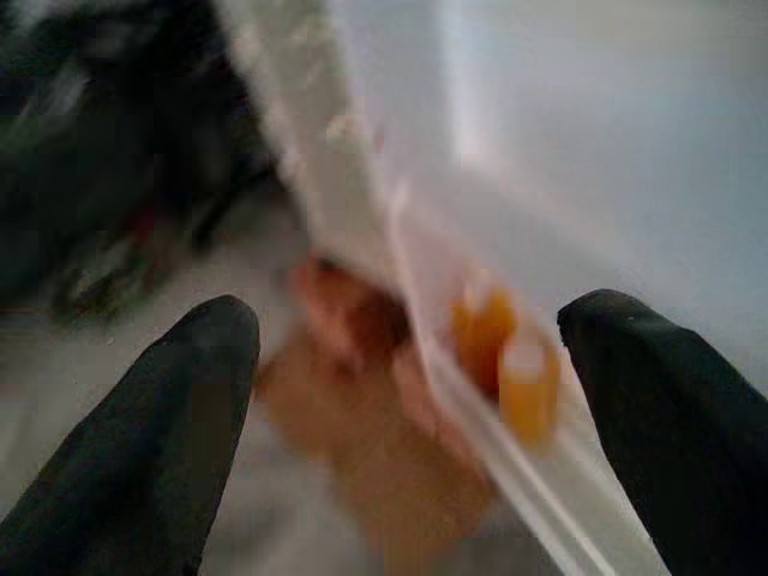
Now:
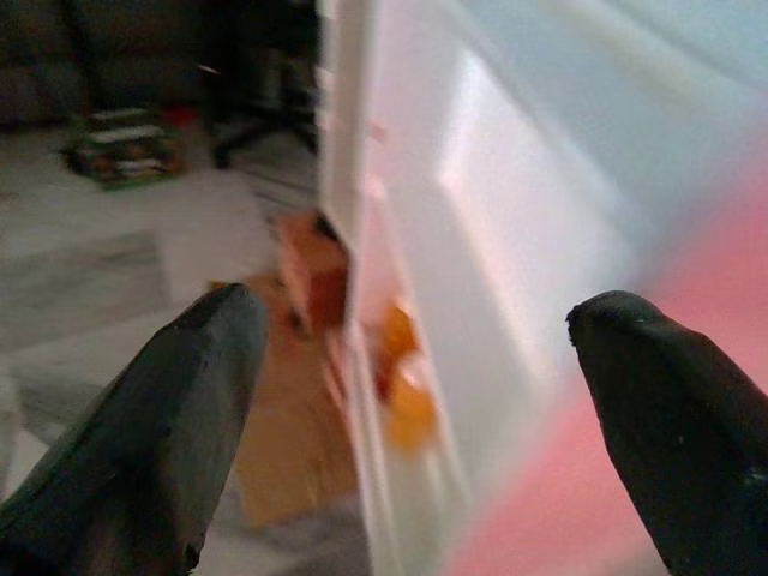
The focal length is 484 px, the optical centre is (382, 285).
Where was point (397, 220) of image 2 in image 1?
[442, 222]
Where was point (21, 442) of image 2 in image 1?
out of view
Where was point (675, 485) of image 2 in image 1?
on the gripper
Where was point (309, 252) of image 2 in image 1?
[332, 294]
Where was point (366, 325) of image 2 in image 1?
[439, 342]
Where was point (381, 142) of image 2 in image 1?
[382, 151]
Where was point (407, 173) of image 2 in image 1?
[425, 170]
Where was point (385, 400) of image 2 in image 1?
[497, 408]
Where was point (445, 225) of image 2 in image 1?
[495, 204]
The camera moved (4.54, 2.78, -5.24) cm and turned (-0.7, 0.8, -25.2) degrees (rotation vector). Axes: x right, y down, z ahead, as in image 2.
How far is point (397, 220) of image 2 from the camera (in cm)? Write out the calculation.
Same point in image 1: (442, 222)
Lens distortion: small
Without the rotation = (442, 222) rotated by (0.7, -0.8, 25.2) degrees = (458, 246)
Parallax in x = 458 - 397 = 61 px
Pixels from centre = 458 - 382 = 76 px
Depth = (focal length * move right - pixels from centre * move ahead) / parallax = (484 * 4.54 - 76 * (-5.24)) / 61 = (2197.36 - (-398.24)) / 61 = 2595.6 / 61 = 42.6 cm
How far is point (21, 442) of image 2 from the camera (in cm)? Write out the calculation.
Same point in image 1: out of view, so can't triangulate
Depth by eye ~ 88.4 cm
